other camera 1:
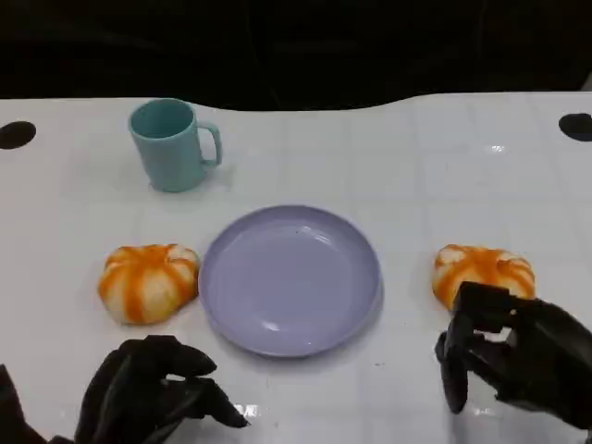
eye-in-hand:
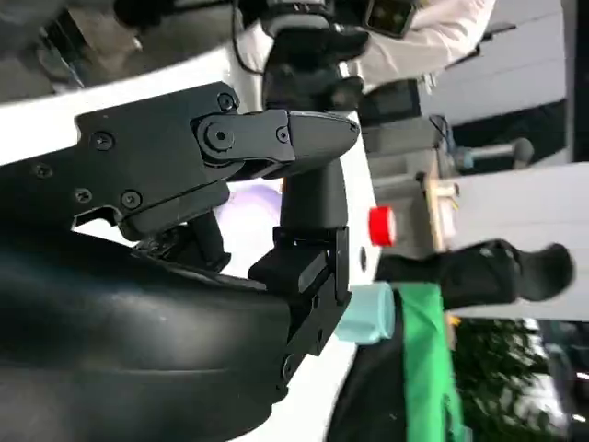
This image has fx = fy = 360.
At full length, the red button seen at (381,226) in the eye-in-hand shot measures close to 93 millimeters.
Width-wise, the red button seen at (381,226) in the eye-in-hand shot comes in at 60 millimeters.
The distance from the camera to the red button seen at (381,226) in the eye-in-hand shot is 801 millimeters.
